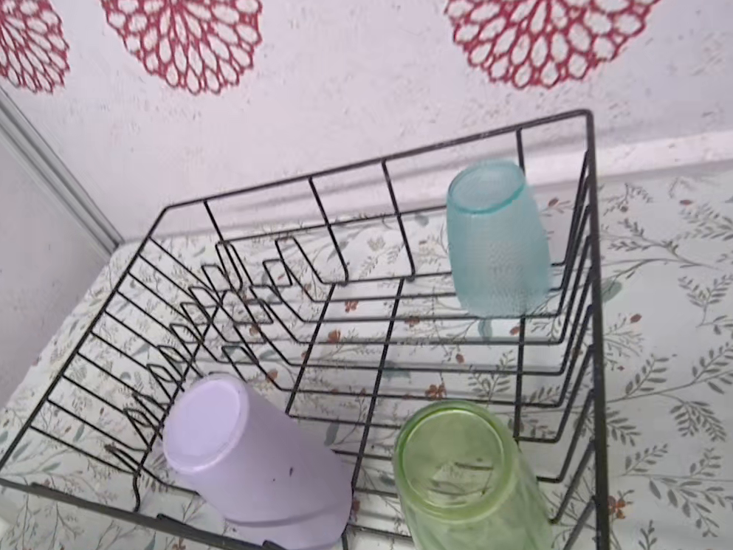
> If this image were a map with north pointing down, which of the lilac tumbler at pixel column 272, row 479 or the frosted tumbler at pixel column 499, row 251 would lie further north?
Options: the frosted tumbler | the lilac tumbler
the lilac tumbler
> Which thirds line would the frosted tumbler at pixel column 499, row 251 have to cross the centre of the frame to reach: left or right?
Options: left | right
left
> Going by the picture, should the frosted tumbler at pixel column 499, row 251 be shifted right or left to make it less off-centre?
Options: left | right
left
